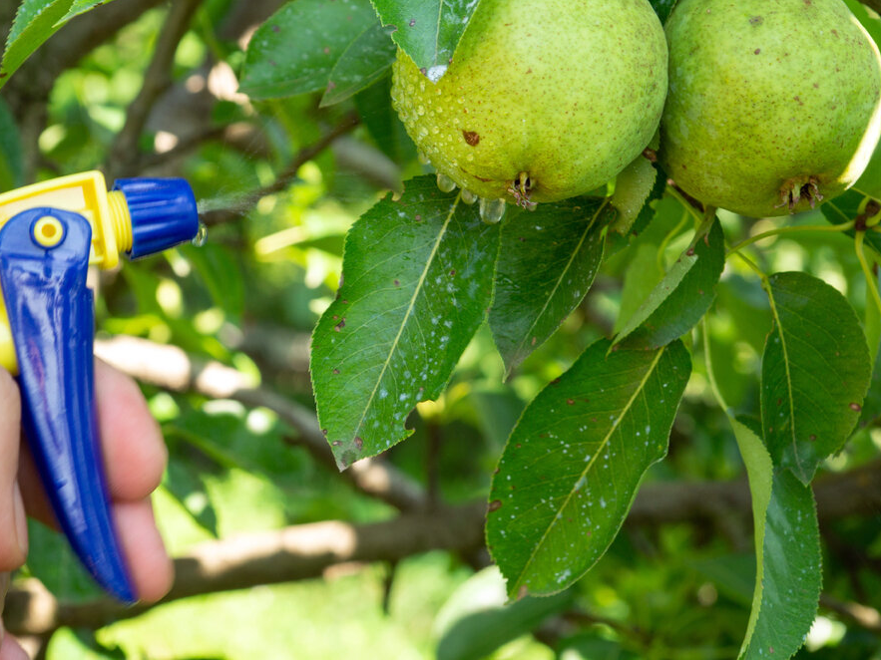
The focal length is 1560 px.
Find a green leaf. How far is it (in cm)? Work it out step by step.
Pixel: (398, 314)
Edge pixels: (338, 466), (451, 192)
Size in pixels = √((451 - 338)² + (466 - 192)²) = 296 px
Physical size ≈ 7.6 cm
Distance = focal length · physical size / size in pixels = 1560 · 7.6 / 296 = 40.1 cm
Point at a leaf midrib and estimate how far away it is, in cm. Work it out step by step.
Pixel: (588, 468)
Edge pixels: (511, 589), (664, 346)
Size in pixels = √((664 - 511)² + (589 - 346)²) = 287 px
Physical size ≈ 7.7 cm
Distance = focal length · physical size / size in pixels = 1560 · 7.7 / 287 = 41.9 cm
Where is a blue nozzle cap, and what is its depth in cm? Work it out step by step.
Pixel: (159, 212)
Edge pixels: (139, 179), (178, 244)
Size in pixels = √((178 - 139)² + (244 - 179)²) = 76 px
Physical size ≈ 1.8 cm
Distance = focal length · physical size / size in pixels = 1560 · 1.8 / 76 = 36.9 cm
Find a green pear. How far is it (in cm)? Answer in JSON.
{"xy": [546, 62], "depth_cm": 34.9}
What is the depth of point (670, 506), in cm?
73.3
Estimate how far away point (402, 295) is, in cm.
40.1
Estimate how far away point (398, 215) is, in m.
0.410
